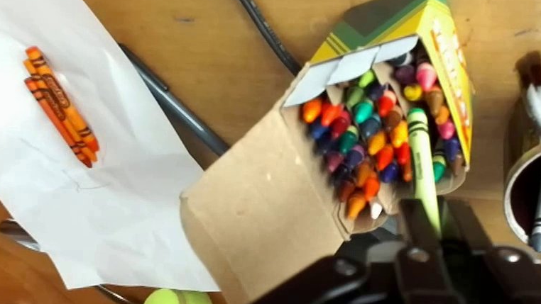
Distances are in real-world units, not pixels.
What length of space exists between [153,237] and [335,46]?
28.3 cm

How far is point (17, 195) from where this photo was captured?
0.49 meters

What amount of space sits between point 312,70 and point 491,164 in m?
0.17

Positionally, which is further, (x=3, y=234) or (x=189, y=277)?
(x=3, y=234)

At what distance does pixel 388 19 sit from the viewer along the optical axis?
0.25 meters

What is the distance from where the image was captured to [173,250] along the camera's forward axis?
460 mm

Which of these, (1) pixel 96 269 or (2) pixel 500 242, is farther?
(1) pixel 96 269

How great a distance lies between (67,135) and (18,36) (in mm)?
80

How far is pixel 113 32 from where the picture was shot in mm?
381

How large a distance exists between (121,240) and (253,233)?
0.32 metres

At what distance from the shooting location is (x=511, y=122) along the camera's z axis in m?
0.27

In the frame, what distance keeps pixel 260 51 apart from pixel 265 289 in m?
0.18

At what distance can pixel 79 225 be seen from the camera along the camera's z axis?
0.50 meters

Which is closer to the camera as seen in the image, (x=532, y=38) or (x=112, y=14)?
(x=532, y=38)

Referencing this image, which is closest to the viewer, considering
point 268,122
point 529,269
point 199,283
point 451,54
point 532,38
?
point 529,269

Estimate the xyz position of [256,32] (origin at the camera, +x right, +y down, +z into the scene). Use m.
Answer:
(-0.008, -0.077, 0.342)

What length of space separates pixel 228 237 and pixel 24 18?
26.8cm

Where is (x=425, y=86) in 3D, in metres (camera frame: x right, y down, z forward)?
(0.067, -0.029, 0.221)

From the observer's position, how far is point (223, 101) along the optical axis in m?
0.38

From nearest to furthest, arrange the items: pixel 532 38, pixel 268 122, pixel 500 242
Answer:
pixel 268 122 < pixel 532 38 < pixel 500 242

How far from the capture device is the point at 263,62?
0.35 meters

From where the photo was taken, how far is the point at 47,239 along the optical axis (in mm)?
518

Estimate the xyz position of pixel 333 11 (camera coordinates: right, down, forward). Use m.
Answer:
(0.038, -0.085, 0.317)
